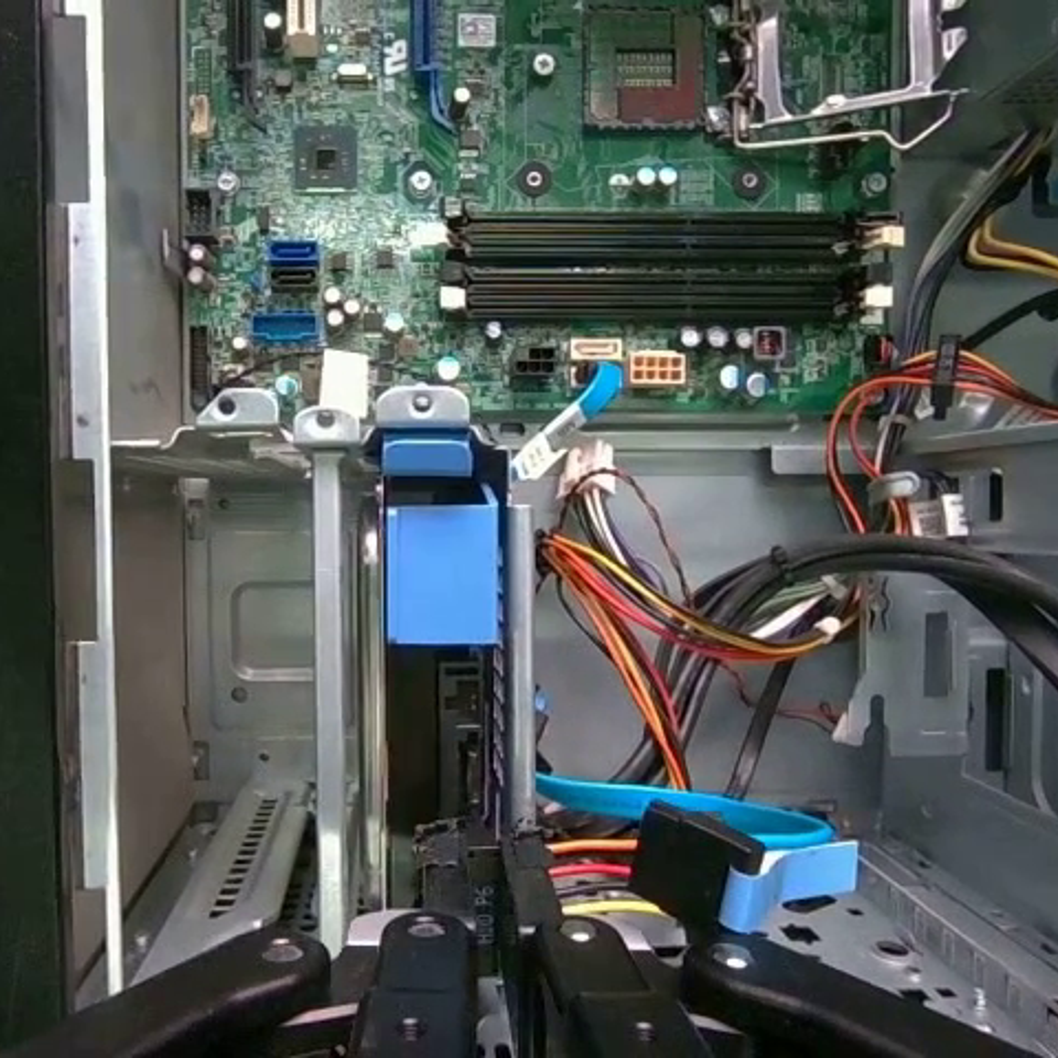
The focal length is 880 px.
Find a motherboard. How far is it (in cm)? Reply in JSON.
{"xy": [488, 197], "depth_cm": 30.0}
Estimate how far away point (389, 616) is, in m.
0.163
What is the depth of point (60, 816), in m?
0.149
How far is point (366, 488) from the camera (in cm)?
17.2
